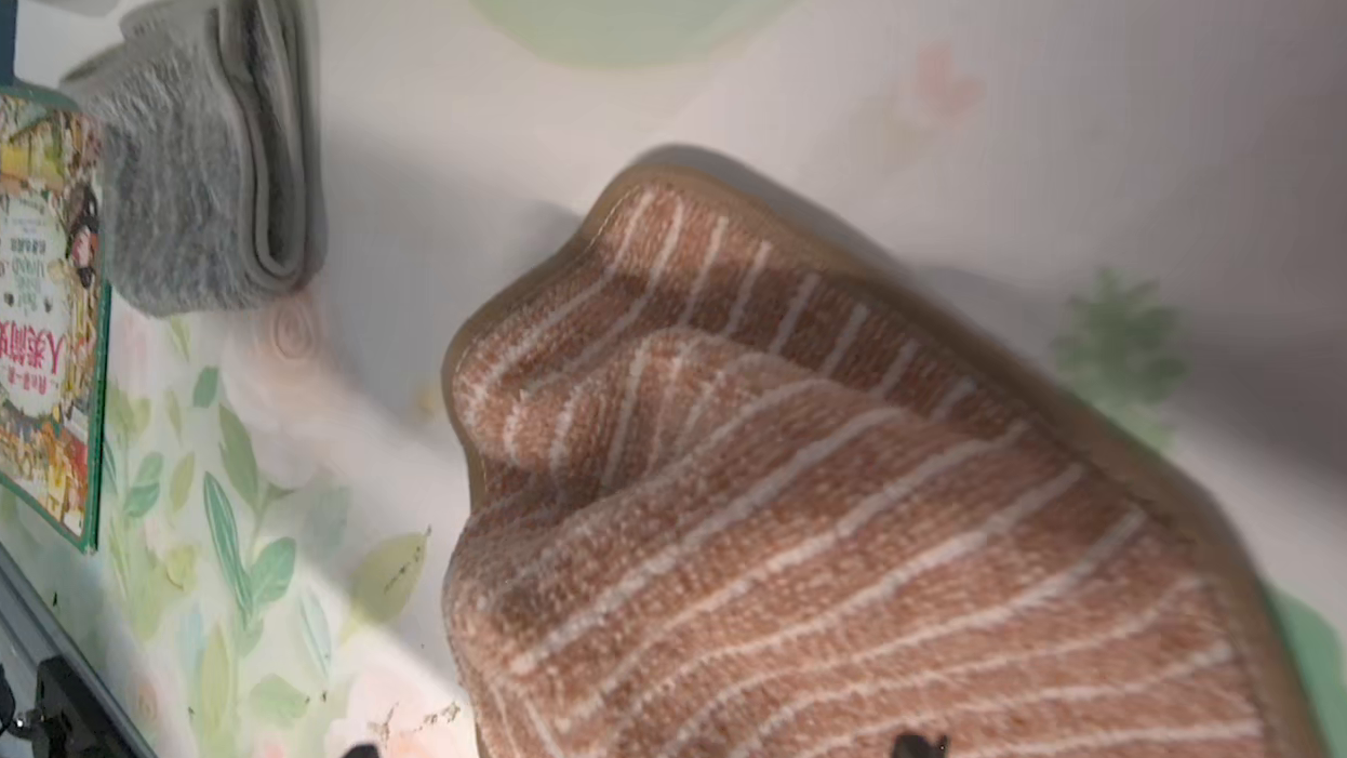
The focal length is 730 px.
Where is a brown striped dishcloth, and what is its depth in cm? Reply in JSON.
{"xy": [812, 537], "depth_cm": 13.2}
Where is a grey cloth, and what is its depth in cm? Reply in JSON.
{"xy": [191, 101], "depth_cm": 29.4}
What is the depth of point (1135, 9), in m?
0.14
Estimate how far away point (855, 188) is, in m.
0.17
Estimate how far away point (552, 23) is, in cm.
21.6
